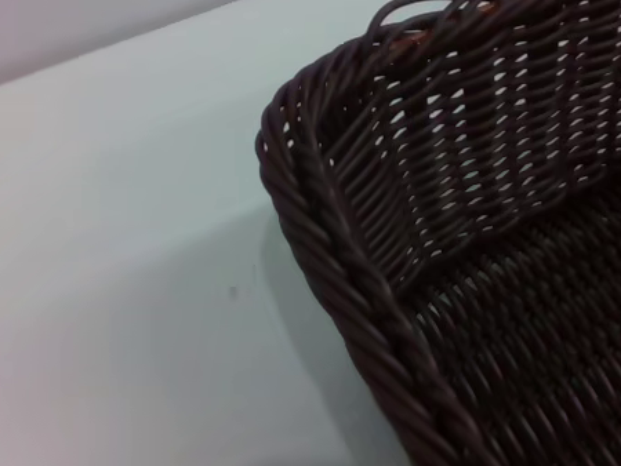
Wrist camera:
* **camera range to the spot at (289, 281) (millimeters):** 344
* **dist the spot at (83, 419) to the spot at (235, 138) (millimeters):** 146
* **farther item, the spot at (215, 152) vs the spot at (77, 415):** spot at (215, 152)
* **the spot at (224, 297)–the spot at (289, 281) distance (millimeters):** 27
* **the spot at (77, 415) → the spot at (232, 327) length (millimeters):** 65
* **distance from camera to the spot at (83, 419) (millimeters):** 319
